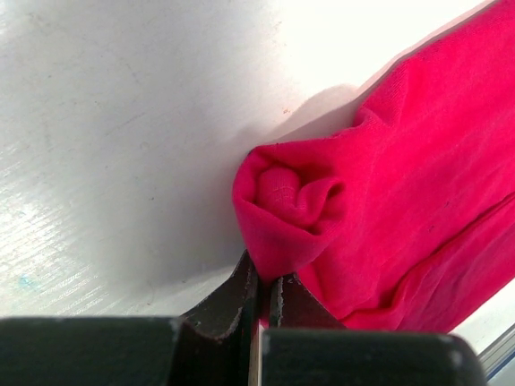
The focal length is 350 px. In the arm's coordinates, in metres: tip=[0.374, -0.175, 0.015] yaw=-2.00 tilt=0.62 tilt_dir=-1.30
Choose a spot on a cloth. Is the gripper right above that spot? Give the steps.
Cloth: at (405, 215)
Spot straight below the gripper: (265, 252)
Gap right in the image ≈ 0.081 m
Gap up in the image ≈ -0.001 m
Image right, in the arm's axes = (cos(yaw), sin(yaw)) = (cos(-2.00), sin(-2.00)) = (-0.416, -0.909)
Image up, in the arm's axes = (-sin(yaw), cos(yaw)) = (0.909, -0.416)
Move = gap right · image right + gap up · image up = 0.081 · (-0.416, -0.909) + (-0.001) · (0.909, -0.416) = (-0.035, -0.073) m
Target = tip + move = (0.374, -0.175) + (-0.035, -0.073) = (0.339, -0.248) m
Distance to move = √((-0.035)² + (-0.073)²) = 0.081 m
Lined up (within 0.02 m)? 0.081 ≥ 0.02, so no
